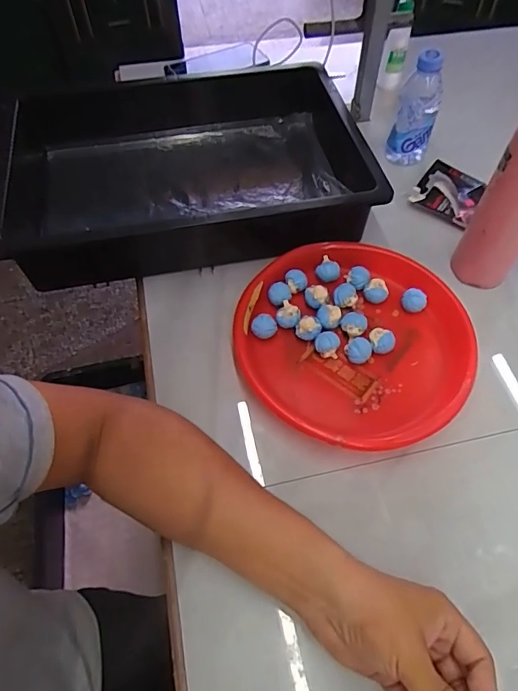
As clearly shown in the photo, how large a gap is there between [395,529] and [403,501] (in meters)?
0.027

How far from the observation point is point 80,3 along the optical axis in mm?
1513

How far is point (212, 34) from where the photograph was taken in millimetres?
2303

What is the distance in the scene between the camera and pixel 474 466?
0.460 m

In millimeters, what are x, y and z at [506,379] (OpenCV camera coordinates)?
(265, 36, 505)

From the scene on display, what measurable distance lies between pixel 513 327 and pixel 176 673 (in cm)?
48.4

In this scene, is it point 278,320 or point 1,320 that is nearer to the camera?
point 278,320

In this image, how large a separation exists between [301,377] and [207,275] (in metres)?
0.181

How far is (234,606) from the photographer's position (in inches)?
15.78

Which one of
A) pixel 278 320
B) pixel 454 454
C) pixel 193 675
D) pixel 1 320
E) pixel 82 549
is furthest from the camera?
pixel 1 320

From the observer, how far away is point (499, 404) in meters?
0.491

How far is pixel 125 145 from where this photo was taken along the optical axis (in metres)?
0.697

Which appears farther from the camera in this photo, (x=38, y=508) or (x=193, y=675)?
(x=38, y=508)

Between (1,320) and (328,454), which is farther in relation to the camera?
(1,320)

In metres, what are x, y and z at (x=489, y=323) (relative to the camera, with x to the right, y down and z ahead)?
(0.269, -0.026, 0.547)

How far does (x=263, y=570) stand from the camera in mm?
365

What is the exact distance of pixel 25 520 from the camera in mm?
1129

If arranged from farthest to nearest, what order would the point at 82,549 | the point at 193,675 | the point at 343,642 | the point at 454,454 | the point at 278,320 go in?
1. the point at 82,549
2. the point at 278,320
3. the point at 454,454
4. the point at 193,675
5. the point at 343,642

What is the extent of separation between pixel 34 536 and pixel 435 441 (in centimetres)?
101.5

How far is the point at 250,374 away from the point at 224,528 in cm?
15.6

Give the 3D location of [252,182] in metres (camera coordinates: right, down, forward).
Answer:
(-0.009, -0.231, 0.659)

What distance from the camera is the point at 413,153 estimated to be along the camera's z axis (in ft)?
2.242

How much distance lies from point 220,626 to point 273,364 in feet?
0.817
